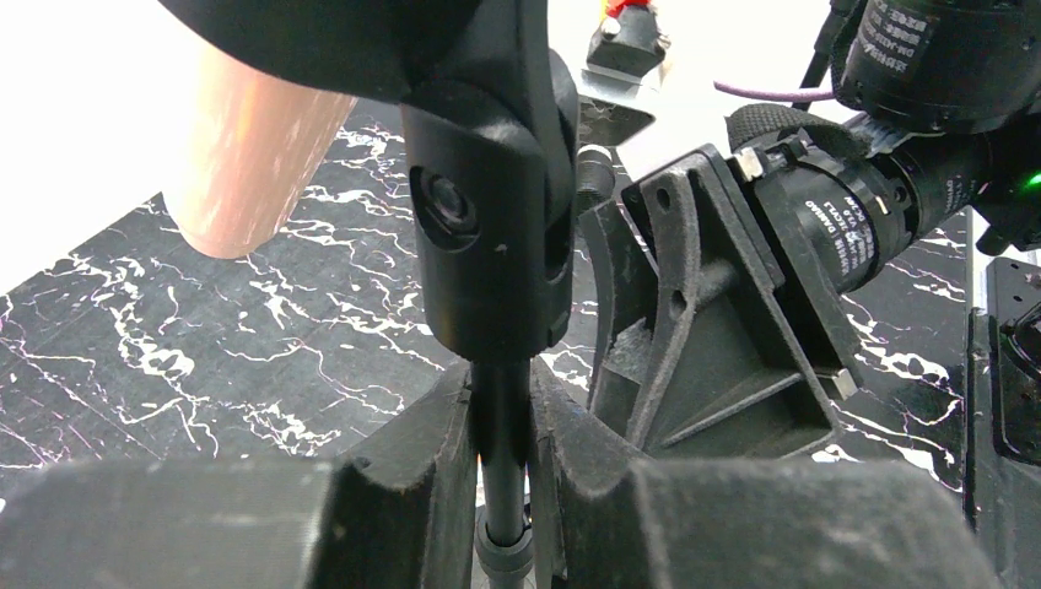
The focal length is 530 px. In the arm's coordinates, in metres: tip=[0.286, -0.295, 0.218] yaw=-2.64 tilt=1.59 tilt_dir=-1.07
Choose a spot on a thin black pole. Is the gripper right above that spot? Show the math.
Thin black pole: pixel (503, 423)
Where the gripper would land: (506, 564)
Offset right in the picture ~ 0.000 m
Offset up in the picture ~ -0.034 m (measured in the arm's xy plane; from this camera angle, the point appears above the landing spot)
Picture right, in the arm's axes = (cos(yaw), sin(yaw)) = (cos(-2.64), sin(-2.64)) = (-0.877, -0.481)
Picture up, in the arm's axes = (-sin(yaw), cos(yaw)) = (0.481, -0.877)
Move = offset right * picture right + offset up * picture up = 0.000 * (-0.877, -0.481) + (-0.034) * (0.481, -0.877) = (-0.016, 0.030) m
Goal = tip + move = (0.286, -0.295) + (-0.016, 0.030) = (0.270, -0.265) m
Distance to move = sqrt((-0.016)**2 + 0.030**2) = 0.034 m
Lined up (within 0.02 m)? 0.034 >= 0.02, so no
